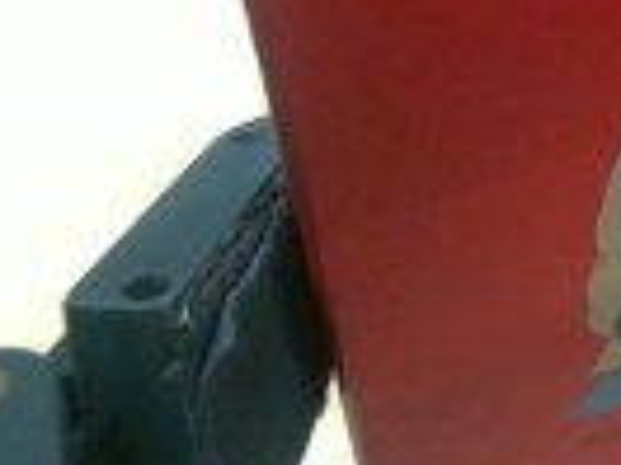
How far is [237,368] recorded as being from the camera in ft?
0.253

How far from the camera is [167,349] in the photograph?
0.072 meters

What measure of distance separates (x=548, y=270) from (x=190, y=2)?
303 mm

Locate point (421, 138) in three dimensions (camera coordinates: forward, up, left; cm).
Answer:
(7.0, 0.6, -0.7)

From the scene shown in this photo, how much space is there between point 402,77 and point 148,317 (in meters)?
0.022

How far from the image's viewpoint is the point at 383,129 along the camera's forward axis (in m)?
0.069

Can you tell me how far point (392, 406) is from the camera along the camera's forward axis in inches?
3.42

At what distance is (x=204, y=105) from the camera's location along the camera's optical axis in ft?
1.079

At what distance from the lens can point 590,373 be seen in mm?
89

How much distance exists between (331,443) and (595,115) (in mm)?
184

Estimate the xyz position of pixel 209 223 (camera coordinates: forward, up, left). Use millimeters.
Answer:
(80, 1, 7)

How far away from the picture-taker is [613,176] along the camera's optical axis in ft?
0.247

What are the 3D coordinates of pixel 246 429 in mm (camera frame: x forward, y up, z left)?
(79, -14, 4)

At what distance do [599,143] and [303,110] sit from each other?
0.022 metres

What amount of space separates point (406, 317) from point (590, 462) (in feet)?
0.100

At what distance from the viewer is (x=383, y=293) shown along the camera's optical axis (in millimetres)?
79

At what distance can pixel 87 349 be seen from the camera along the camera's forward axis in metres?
0.074

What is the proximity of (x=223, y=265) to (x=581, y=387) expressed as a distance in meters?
0.035
